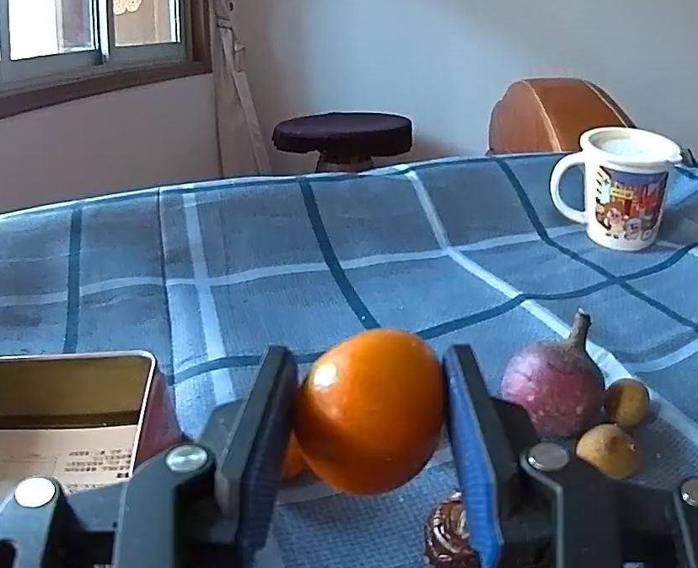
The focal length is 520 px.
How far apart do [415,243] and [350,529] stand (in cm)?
28.3

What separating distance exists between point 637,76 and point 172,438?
2.625m

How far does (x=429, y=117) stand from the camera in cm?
241.2

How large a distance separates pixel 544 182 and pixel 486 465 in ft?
1.542

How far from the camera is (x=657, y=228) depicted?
425 millimetres

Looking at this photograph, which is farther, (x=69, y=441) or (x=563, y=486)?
(x=69, y=441)

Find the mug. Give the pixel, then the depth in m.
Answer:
(624, 188), 0.399 m

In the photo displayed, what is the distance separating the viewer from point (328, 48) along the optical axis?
2355mm

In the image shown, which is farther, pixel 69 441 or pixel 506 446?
pixel 69 441

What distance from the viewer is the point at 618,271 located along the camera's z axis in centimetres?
39.5

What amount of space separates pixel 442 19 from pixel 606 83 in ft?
2.838

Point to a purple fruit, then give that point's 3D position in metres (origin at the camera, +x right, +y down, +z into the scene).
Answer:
[552,384], at (0.090, 0.047, 0.216)

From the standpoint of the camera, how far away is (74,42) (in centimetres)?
145.6

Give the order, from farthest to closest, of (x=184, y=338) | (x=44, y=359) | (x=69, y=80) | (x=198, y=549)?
(x=69, y=80), (x=184, y=338), (x=44, y=359), (x=198, y=549)

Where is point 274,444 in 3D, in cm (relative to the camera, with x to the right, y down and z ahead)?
(-1.4, 3.1, 9.4)

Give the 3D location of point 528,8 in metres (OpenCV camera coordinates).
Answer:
(0.850, -1.286, 2.072)

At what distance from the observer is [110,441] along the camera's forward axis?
0.234m

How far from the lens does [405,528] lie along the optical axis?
19.3cm

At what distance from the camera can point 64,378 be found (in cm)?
22.9
